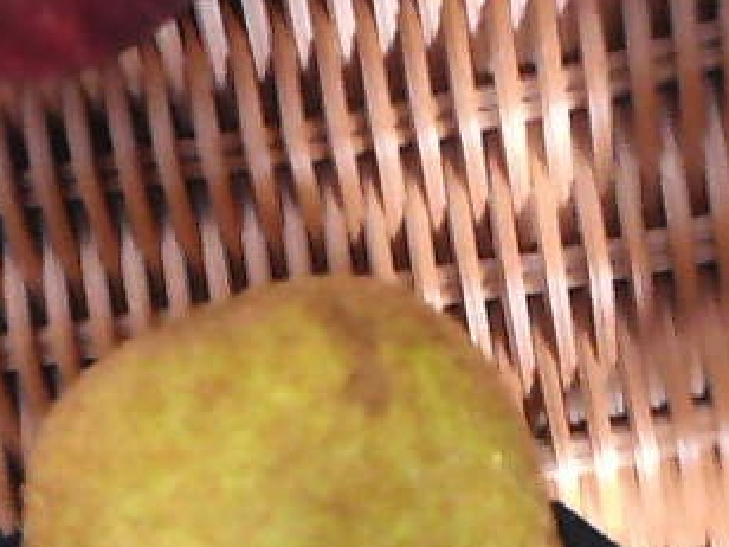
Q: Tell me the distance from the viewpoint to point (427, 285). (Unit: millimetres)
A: 138mm
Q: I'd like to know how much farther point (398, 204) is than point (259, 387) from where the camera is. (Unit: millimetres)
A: 47mm
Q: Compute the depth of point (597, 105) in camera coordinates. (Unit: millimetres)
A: 132mm
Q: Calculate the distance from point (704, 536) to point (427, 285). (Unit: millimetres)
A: 50mm
